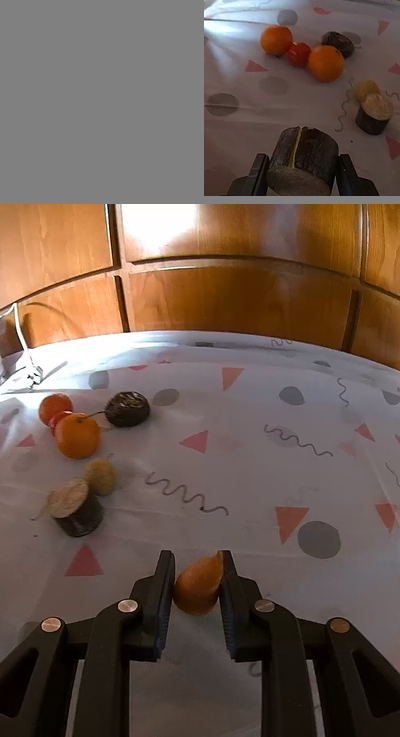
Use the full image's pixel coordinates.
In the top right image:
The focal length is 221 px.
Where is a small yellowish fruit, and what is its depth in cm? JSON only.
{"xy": [367, 89], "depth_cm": 21.8}
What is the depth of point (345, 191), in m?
0.09
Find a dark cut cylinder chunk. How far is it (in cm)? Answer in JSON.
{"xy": [303, 164], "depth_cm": 9.6}
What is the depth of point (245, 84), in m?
0.22
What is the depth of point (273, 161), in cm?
10.4
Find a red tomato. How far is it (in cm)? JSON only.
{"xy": [298, 54], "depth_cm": 23.8}
